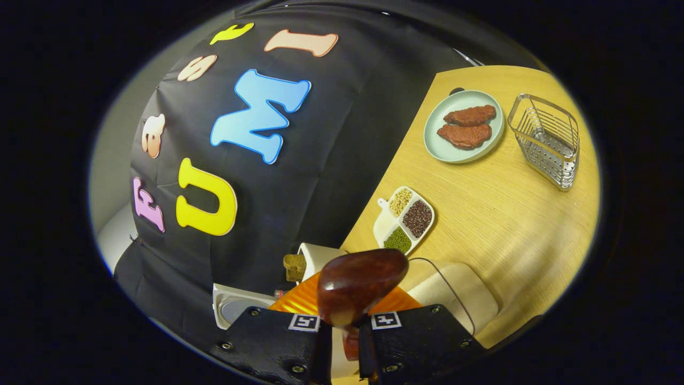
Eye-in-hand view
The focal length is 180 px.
farther from camera: the dark brown wooden spoon @ (360, 286) or the pale green plate @ (463, 133)? pale green plate
Pick the nearer of pixel (483, 229) and pixel (327, 207). pixel (483, 229)
What is the distance between the camera and pixel (280, 72)? Answer in cm. 43.0
Need to know the nearer one: pixel (230, 110) or pixel (286, 247). pixel (230, 110)
How far would I have to move to get from the dark brown wooden spoon @ (360, 286) to the pale green plate @ (463, 133) in a straight line? Answer in cm. 36.8
